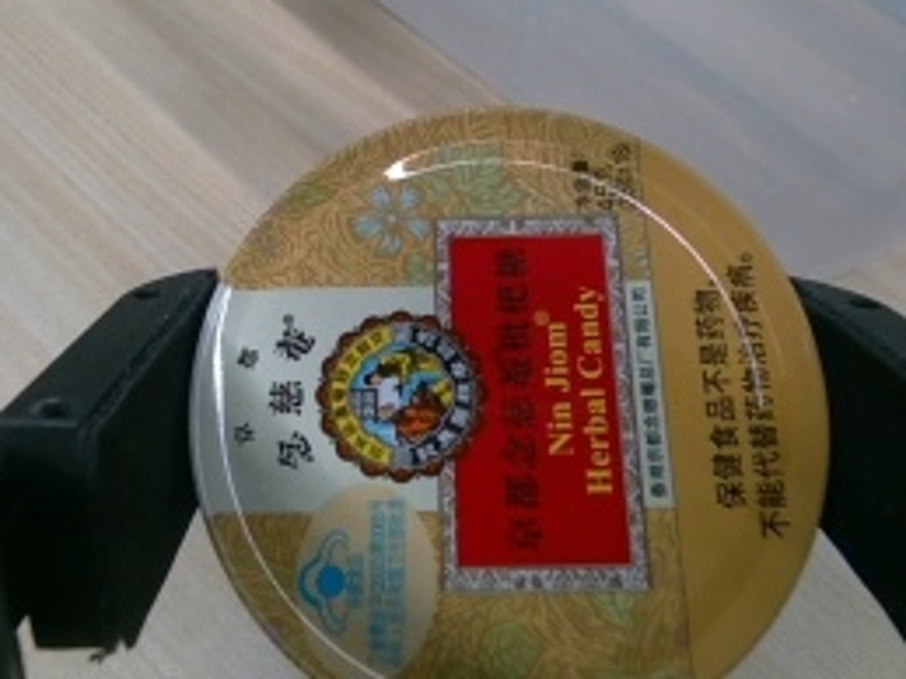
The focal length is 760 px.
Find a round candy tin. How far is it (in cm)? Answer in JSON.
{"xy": [512, 414], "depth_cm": 7.6}
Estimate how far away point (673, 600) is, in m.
0.071
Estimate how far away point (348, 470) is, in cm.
7.5
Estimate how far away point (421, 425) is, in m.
0.076
